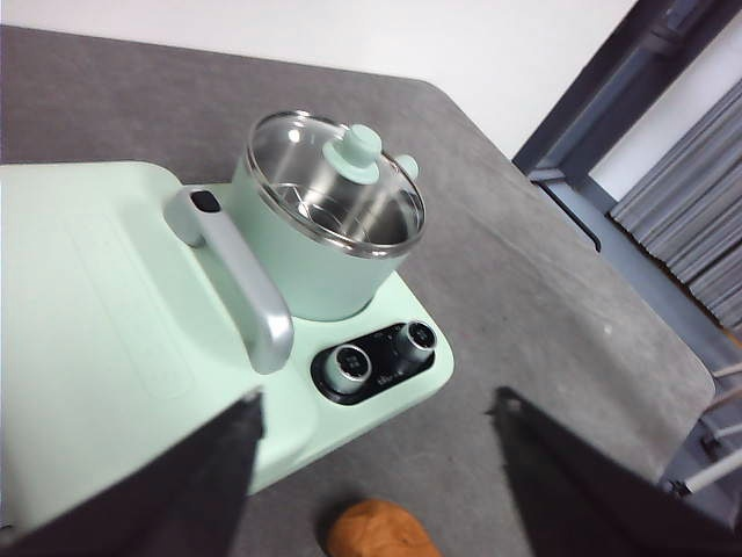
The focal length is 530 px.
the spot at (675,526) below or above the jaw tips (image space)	below
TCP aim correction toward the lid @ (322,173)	5 cm to the left, 0 cm up
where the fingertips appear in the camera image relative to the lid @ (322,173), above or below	below
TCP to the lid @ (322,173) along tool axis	32 cm
